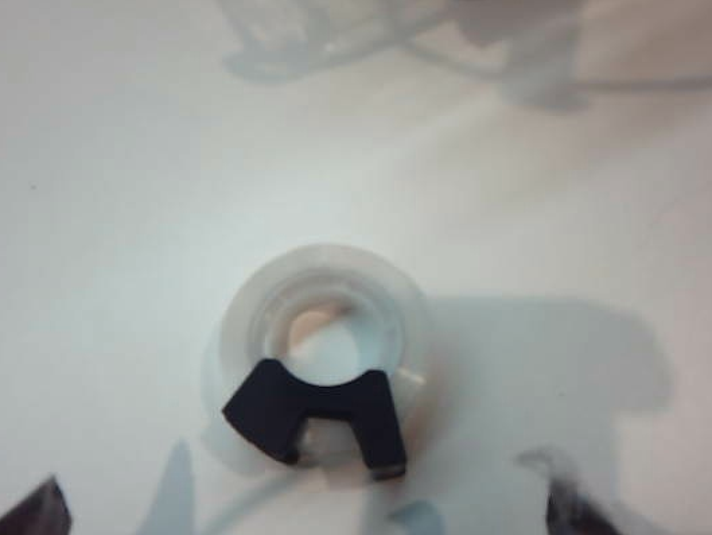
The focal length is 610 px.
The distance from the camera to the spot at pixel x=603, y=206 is 16.5 cm.
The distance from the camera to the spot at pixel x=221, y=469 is 14.2 cm.
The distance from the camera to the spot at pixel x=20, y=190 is 17.7 cm.
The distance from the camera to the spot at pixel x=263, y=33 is 19.7 cm.
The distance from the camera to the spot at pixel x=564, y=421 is 14.3 cm.
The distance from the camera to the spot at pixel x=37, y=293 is 16.3 cm.
